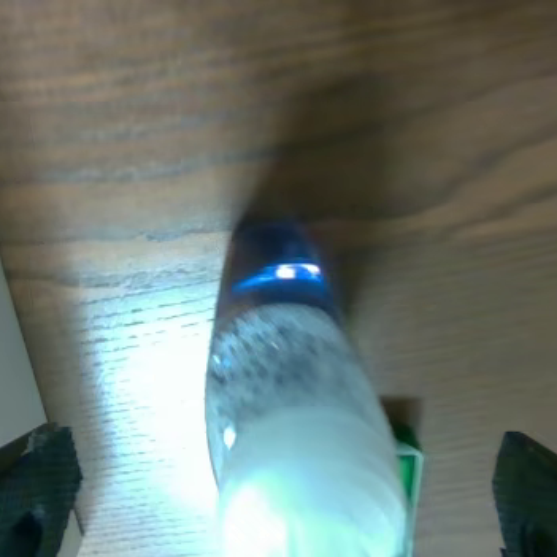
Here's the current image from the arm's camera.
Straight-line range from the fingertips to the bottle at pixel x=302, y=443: 9 mm.
